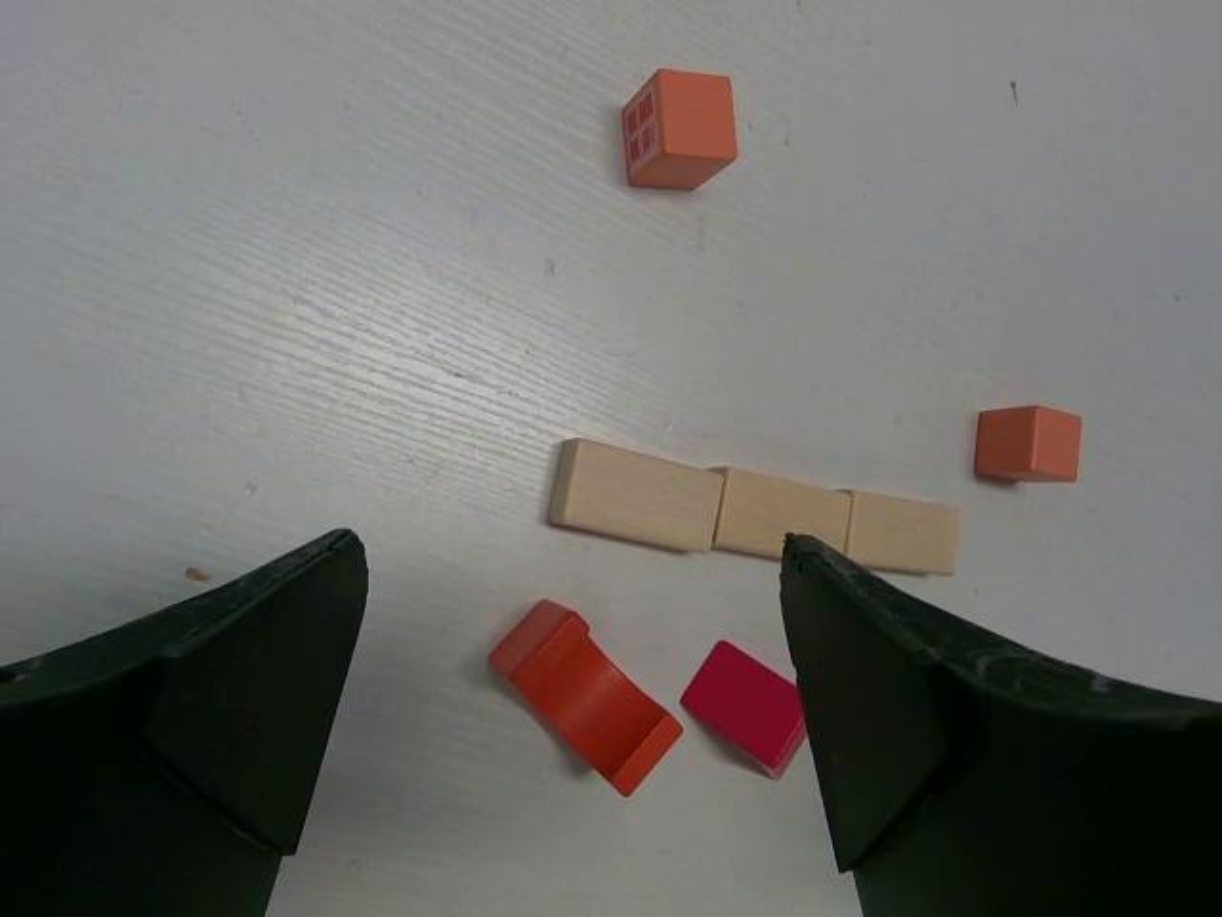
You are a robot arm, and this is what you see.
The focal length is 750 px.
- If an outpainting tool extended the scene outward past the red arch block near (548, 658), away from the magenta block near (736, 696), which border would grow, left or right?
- Left.
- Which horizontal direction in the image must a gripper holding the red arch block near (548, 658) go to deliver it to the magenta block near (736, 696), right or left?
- Right.
